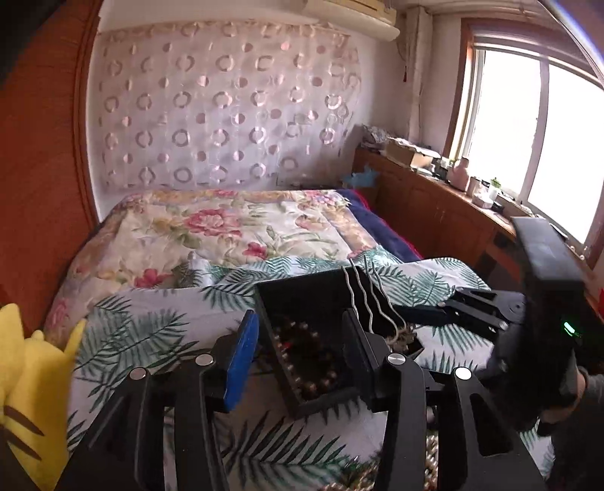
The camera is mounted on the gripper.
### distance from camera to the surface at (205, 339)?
225mm.

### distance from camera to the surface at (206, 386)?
67mm.

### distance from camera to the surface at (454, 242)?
1236mm.

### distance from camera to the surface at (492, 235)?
967mm.

